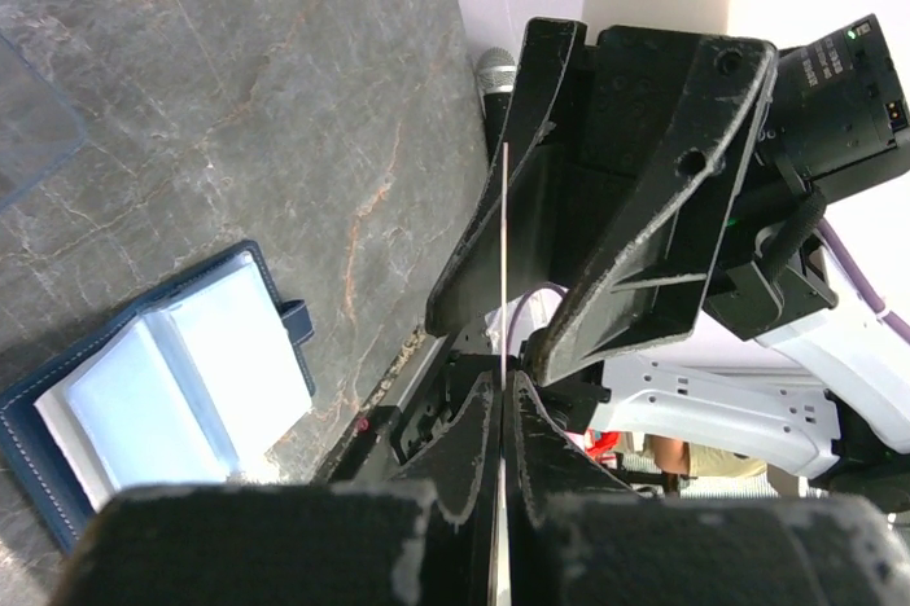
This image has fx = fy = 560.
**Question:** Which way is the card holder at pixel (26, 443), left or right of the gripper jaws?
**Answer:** The answer is left.

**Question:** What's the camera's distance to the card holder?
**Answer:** 0.19m or so.

